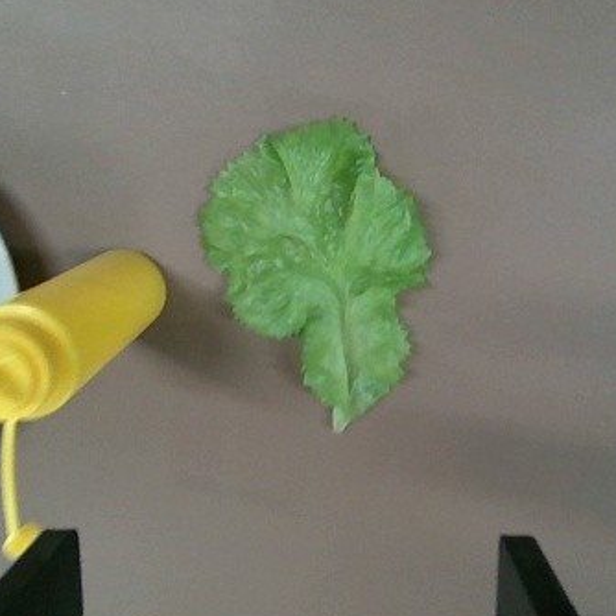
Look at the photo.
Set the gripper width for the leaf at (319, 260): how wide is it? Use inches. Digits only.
4.3
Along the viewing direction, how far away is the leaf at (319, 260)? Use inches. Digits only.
15.0
